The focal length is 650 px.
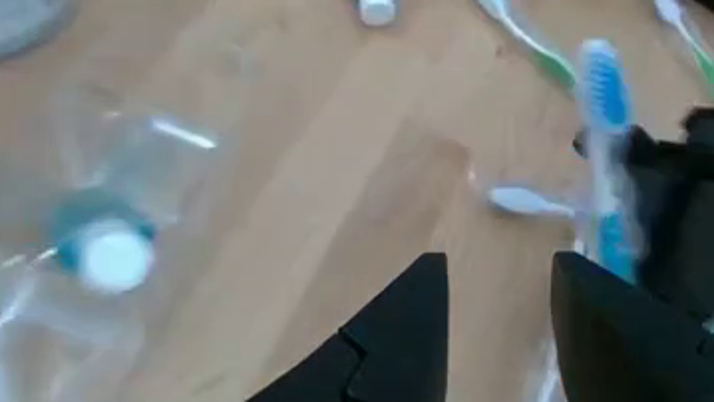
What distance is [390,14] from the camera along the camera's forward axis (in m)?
0.424

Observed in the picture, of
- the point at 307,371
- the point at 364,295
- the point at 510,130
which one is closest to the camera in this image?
the point at 307,371

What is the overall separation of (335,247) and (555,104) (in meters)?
0.198

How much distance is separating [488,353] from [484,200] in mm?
93

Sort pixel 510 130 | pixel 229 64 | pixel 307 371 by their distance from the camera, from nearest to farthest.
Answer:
1. pixel 307 371
2. pixel 229 64
3. pixel 510 130

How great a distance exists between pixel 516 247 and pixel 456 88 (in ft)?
0.381

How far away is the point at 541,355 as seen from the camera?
0.352 metres

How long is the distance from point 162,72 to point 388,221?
0.153 meters

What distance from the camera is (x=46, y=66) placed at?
1.184 feet

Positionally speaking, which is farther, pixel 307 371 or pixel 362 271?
pixel 362 271

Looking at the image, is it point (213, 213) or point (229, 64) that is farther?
point (229, 64)

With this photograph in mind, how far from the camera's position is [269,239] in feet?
1.136

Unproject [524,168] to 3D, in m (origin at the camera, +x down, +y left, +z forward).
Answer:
(-0.021, -0.109, 0.408)

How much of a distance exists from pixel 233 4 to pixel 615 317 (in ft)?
1.233

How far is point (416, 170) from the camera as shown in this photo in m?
0.387

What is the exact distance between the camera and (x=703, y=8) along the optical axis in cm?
53.5

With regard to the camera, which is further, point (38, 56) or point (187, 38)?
point (187, 38)

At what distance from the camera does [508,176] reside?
0.401 m

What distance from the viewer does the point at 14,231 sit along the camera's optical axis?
31.9 centimetres

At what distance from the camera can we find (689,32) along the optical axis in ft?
1.680

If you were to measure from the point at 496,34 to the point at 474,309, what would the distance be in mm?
211

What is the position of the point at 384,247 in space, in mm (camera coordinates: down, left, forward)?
(25, -17, 359)

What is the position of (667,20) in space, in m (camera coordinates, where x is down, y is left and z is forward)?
(-0.154, -0.265, 0.514)
